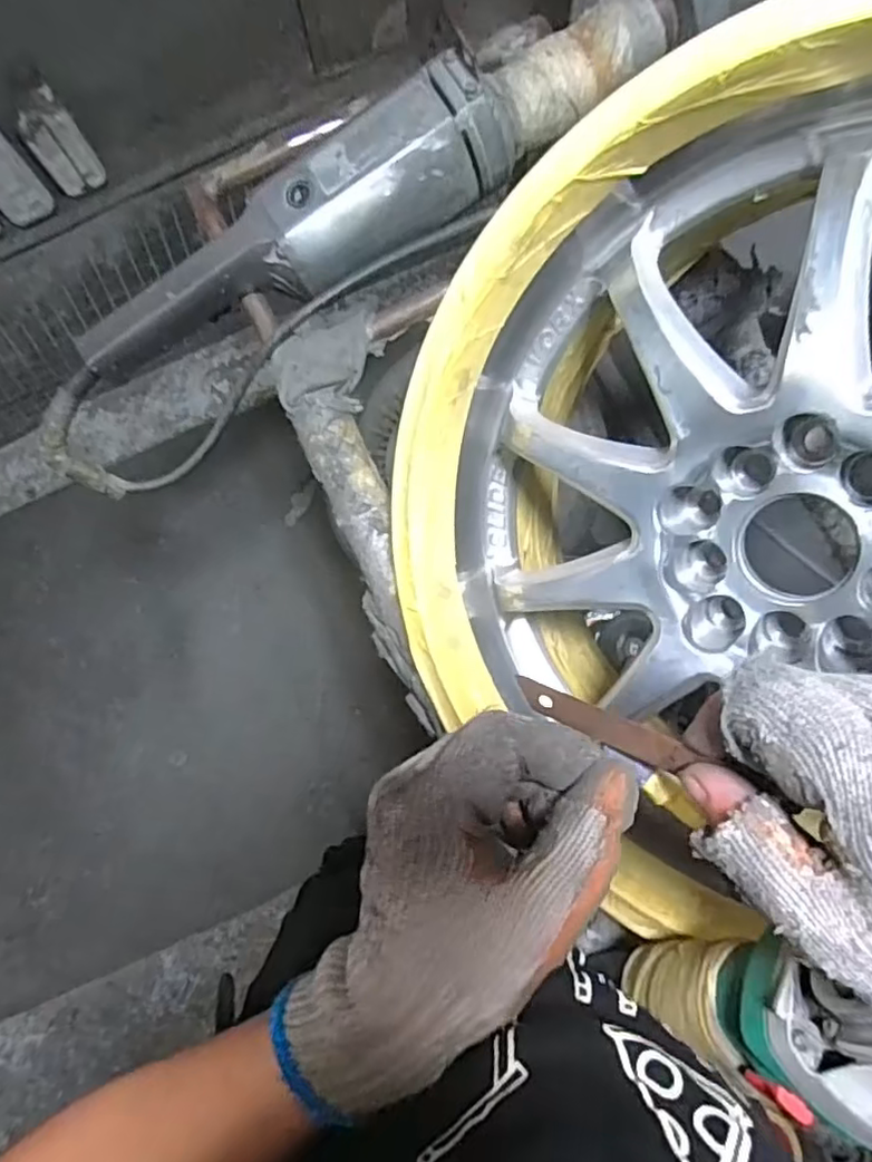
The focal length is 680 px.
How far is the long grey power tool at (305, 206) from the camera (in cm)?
51.5
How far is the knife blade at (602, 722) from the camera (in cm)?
25.9
